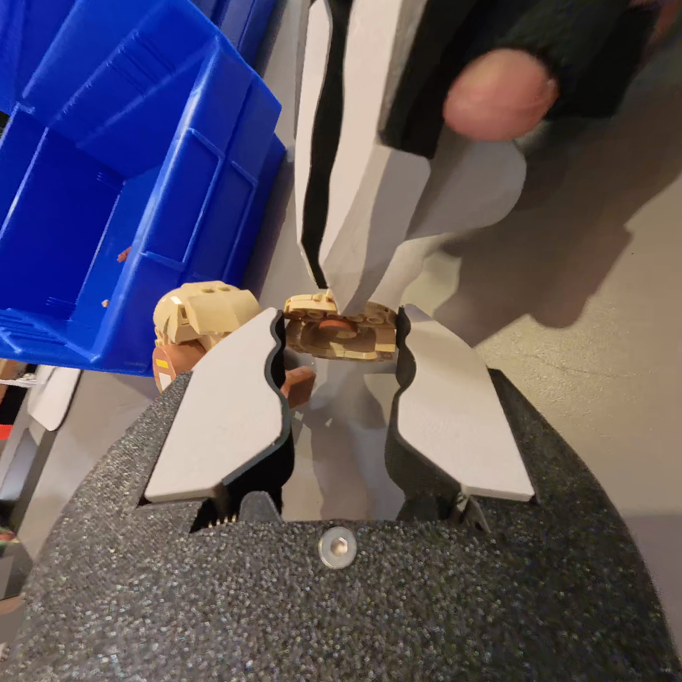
Assess if the point at (187, 266) is at a larger distance from the camera than the counter seen at (575, 364).
Yes
What's the camera's distance to the point at (632, 225)? Measure in cm. A rough figure will do. Tell me briefly.
It's 11 centimeters away.
Determine whether the point at (663, 68) is positioned farther from the camera than the point at (426, 440).
Yes
